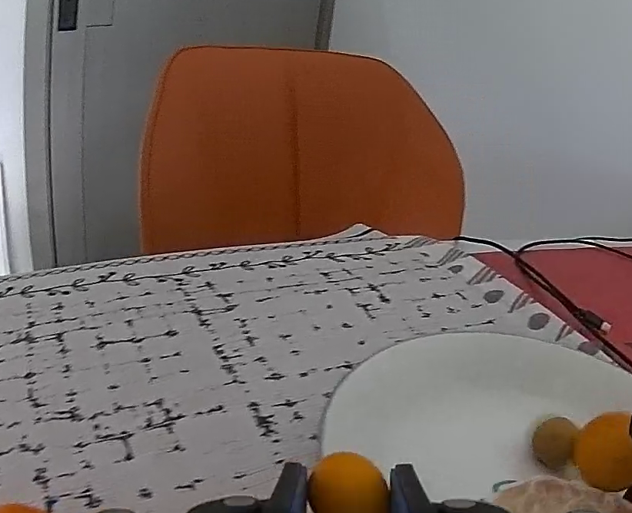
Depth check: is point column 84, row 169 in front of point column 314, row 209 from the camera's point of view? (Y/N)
N
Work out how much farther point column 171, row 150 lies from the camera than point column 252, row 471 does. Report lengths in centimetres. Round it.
38
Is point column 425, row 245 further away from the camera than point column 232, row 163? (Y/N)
N
